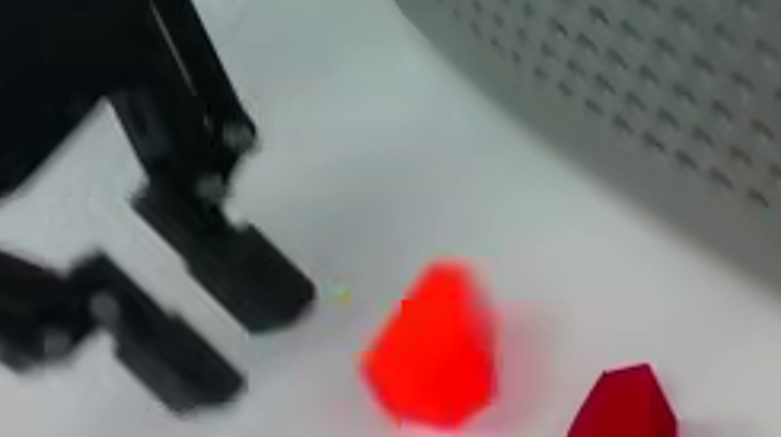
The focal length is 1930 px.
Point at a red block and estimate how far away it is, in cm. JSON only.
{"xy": [428, 371], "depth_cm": 38.5}
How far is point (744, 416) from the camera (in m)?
0.363
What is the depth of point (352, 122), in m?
0.503
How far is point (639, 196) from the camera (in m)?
0.407
